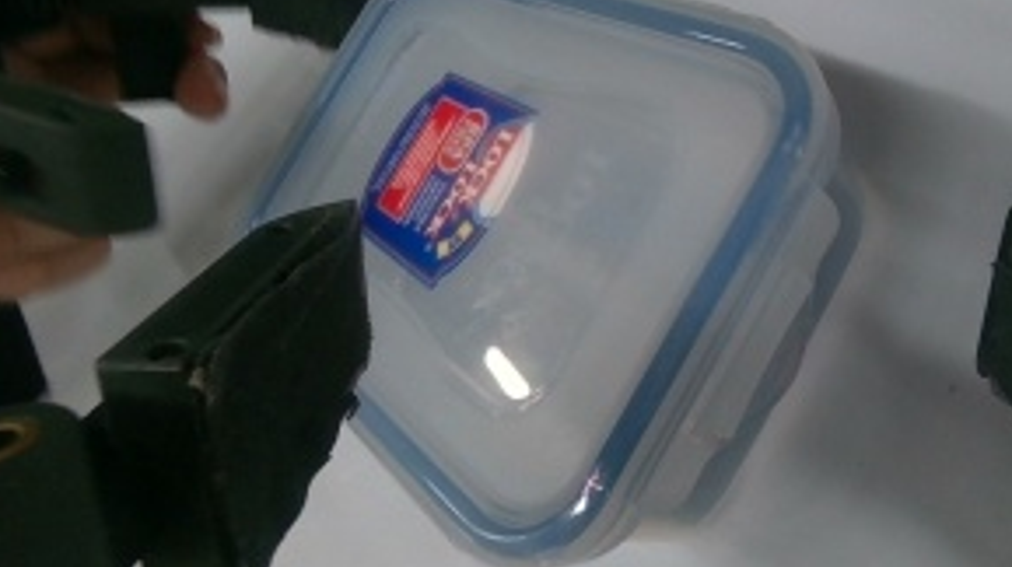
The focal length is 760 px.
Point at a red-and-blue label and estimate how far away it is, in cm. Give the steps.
Pixel: (453, 162)
Endpoints: (396, 257), (495, 92)
Apparent size = √((495 - 396)² + (257 - 92)²) = 192 px
Actual size ≈ 3.6 cm
Depth = focal length × actual size / apparent size = 760 × 3.6 / 192 = 14.2 cm
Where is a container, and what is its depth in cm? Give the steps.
Pixel: (576, 131)
Endpoints: (408, 489), (686, 3)
Apparent size = √((686 - 408)² + (489 - 3)²) = 560 px
Actual size ≈ 9.3 cm
Depth = focal length × actual size / apparent size = 760 × 9.3 / 560 = 12.6 cm
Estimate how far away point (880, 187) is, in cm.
15.1
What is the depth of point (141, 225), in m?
0.134
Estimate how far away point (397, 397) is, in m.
0.130
